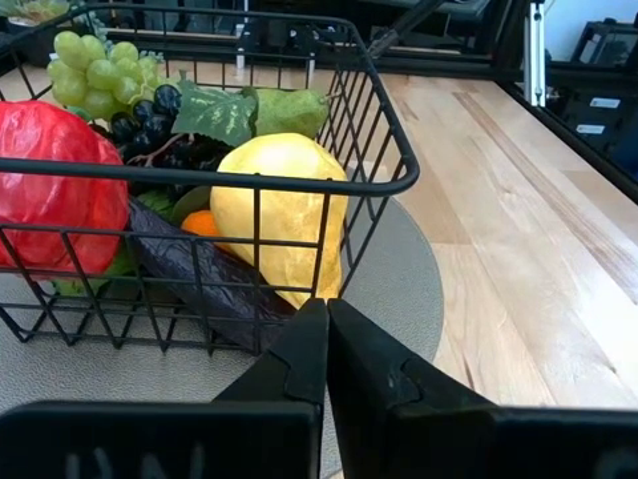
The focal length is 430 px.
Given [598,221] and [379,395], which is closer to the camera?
[379,395]

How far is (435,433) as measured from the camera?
0.161ft

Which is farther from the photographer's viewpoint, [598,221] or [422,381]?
[598,221]

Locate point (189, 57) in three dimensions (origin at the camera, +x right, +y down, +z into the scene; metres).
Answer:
(-0.214, -0.298, 0.692)

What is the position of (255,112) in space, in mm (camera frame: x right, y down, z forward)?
(-39, -77, 259)

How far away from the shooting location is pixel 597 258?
1.199 ft

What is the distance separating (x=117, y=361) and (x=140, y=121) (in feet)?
0.463

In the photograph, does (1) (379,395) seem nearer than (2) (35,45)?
Yes

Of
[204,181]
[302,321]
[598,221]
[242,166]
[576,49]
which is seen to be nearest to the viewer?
[302,321]

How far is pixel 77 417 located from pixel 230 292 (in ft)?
0.611

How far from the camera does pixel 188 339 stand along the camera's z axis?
0.241m

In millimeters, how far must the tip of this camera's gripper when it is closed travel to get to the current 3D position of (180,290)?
136

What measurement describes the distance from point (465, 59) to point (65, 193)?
748 millimetres

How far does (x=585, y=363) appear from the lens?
0.277 meters

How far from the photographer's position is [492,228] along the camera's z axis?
0.383 metres

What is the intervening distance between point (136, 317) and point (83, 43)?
166 mm

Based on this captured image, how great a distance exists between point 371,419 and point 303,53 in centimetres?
70.1

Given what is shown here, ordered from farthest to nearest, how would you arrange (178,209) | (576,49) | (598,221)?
(576,49), (598,221), (178,209)

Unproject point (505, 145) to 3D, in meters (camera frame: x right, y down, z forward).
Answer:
(0.220, -0.111, 0.528)

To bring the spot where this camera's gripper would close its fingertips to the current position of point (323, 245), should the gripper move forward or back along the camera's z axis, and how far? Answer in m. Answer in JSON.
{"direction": "forward", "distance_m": 0.066}

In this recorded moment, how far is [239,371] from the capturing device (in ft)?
0.762

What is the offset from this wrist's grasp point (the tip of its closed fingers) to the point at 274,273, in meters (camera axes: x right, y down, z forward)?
(-0.023, -0.004, 0.095)

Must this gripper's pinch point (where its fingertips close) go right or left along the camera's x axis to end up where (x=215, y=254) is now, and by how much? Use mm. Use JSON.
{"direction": "left", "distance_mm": 57}

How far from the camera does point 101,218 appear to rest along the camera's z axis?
19.3 cm

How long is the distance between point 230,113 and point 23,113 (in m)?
0.102

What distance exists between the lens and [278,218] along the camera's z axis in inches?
7.54

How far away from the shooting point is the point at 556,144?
1.792 feet
